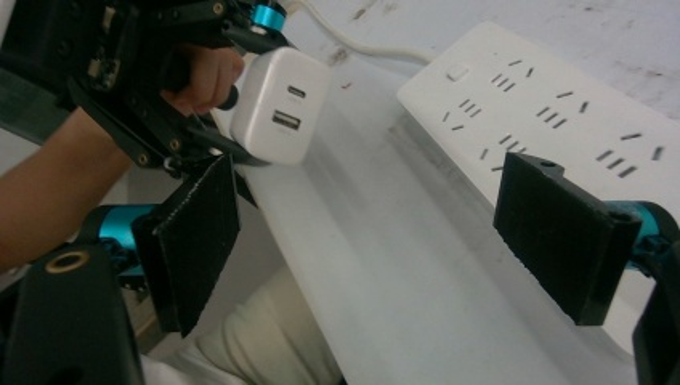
(1) Length of the straight line joining point <204, 138> and the white plastic power strip at <554, 113>? Reply in plain English.
Solution: The Euclidean distance from point <204, 138> to the white plastic power strip at <554, 113> measures 19.1 cm.
(2) Is the camera closer to point <204, 138> than to point <414, 64>? Reply YES or NO.
Solution: YES
(3) Estimate the distance that separates point <517, 101> and point <562, 151>. Reply in plain English.
Solution: The segment joining point <517, 101> and point <562, 151> has a length of 4.5 cm.
(4) Given 10 cm, is the white plastic power strip at <554, 113> nearer the camera than that? Reply YES or NO.
Solution: NO
